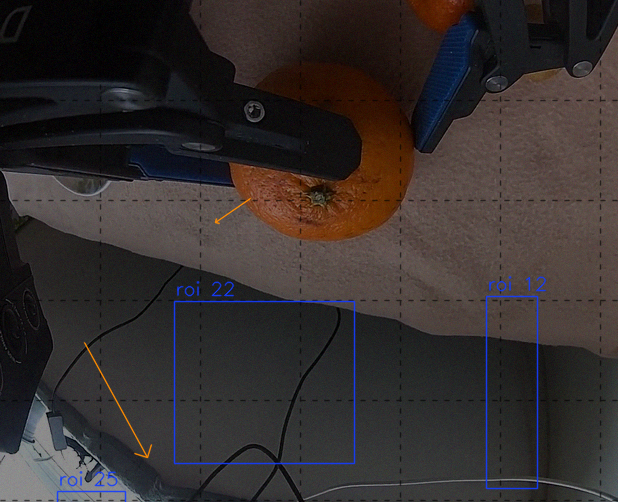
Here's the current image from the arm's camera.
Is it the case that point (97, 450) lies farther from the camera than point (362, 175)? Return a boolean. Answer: true
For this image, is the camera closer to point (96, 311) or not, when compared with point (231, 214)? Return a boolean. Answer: false
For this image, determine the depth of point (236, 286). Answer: 41.0 centimetres
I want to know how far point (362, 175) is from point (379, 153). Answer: 0.9 centimetres
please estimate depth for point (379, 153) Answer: 9.8 centimetres
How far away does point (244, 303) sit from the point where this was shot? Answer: 38.8 centimetres
